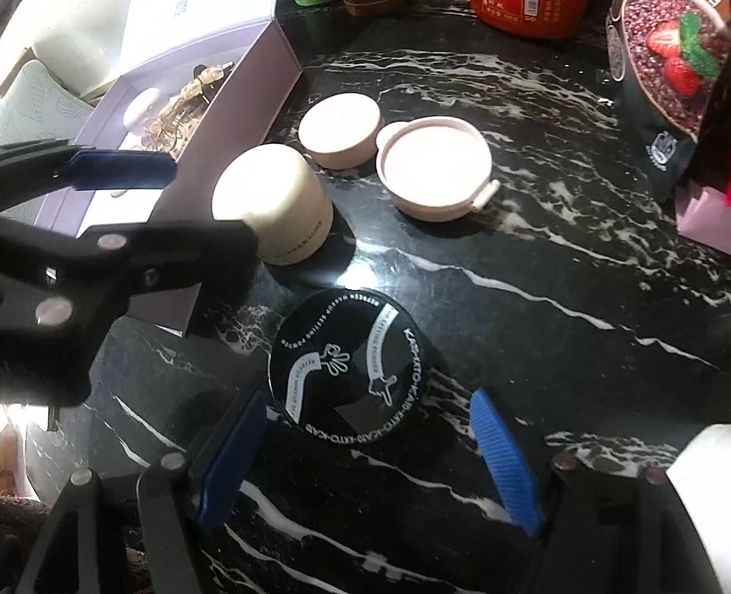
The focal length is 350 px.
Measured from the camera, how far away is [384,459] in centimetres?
15.1

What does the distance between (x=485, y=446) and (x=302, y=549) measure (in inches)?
4.88

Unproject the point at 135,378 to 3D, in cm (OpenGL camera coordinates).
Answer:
(-16.3, -5.7, -20.1)

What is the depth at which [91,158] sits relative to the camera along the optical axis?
0.349 feet

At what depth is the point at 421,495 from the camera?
0.466ft

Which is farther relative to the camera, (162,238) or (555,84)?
(555,84)

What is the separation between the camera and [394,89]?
20.8 centimetres

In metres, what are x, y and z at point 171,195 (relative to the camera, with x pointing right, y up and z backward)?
(-0.106, 0.056, -0.161)

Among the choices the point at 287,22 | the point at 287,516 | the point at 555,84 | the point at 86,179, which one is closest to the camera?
the point at 86,179

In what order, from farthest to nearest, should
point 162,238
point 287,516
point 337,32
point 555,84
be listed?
point 337,32, point 555,84, point 287,516, point 162,238

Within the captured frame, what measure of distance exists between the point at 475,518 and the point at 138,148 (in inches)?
15.28

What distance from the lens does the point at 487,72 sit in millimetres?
195

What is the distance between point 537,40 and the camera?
195 millimetres

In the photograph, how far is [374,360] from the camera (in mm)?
133

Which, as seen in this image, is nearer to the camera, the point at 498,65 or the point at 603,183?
the point at 603,183

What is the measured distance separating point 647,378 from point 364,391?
142 mm

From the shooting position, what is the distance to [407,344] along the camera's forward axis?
0.131 m

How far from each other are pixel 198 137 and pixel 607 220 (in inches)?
9.23

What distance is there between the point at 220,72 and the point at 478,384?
27.6cm

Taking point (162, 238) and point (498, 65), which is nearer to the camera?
point (162, 238)

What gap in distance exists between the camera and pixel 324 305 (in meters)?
0.144

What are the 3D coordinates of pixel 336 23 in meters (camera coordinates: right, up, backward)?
(-0.028, 0.262, -0.253)

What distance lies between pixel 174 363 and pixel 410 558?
0.180 metres
